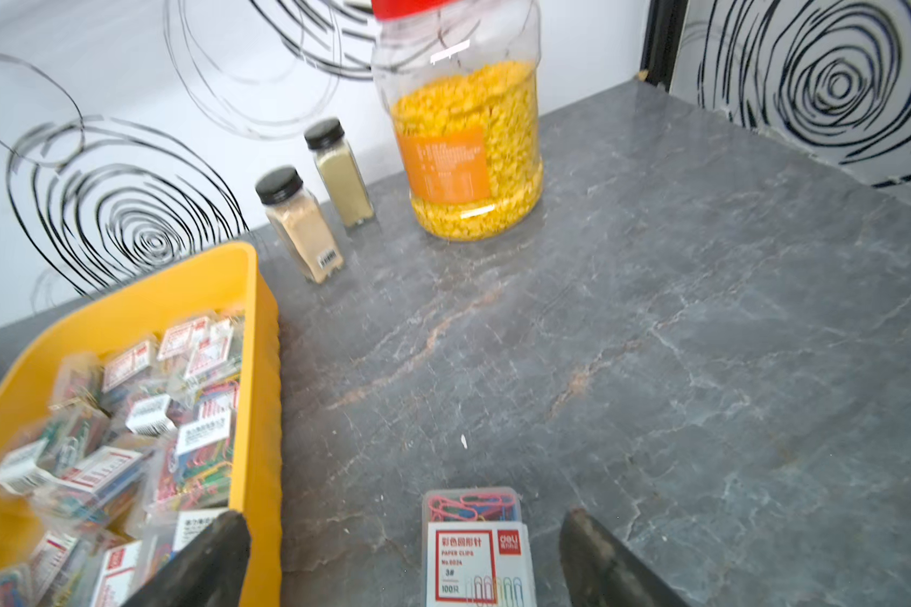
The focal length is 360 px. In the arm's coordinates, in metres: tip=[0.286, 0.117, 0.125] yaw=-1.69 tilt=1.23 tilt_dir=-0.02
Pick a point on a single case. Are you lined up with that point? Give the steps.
Single case: at (479, 564)
Going straight down, the gripper lands at: (466, 595)
Gap right in the image ≈ 0.008 m
Gap up in the image ≈ 0.011 m
Image right, in the arm's axes = (cos(yaw), sin(yaw)) = (cos(-1.69), sin(-1.69)) = (-0.119, -0.993)
Image up, in the arm's axes = (-sin(yaw), cos(yaw)) = (0.993, -0.119)
Move = gap right × image right + gap up × image up = 0.008 × (-0.119, -0.993) + 0.011 × (0.993, -0.119) = (0.010, -0.009) m
New position = tip + move = (0.286, 0.117) + (0.010, -0.009) = (0.296, 0.108) m
Distance to move = √(0.010² + (-0.009)²) = 0.013 m
Lined up (within 0.02 m)? 0.013 < 0.02, so yes
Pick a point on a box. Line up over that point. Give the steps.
Box: at (265, 391)
Going straight down, the gripper lands at: (466, 595)
Gap right in the image ≈ -0.131 m
Gap up in the image ≈ 0.116 m
Image right, in the arm's axes = (cos(yaw), sin(yaw)) = (cos(-1.69), sin(-1.69)) = (-0.119, -0.993)
Image up, in the arm's axes = (-sin(yaw), cos(yaw)) = (0.993, -0.119)
Move = gap right × image right + gap up × image up = -0.131 × (-0.119, -0.993) + 0.116 × (0.993, -0.119) = (0.131, 0.116) m
New position = tip + move = (0.286, 0.117) + (0.131, 0.116) = (0.417, 0.233) m
Distance to move = √(0.131² + 0.116²) = 0.175 m
Already lined up (within 0.02 m)? 0.175 ≥ 0.02, so no
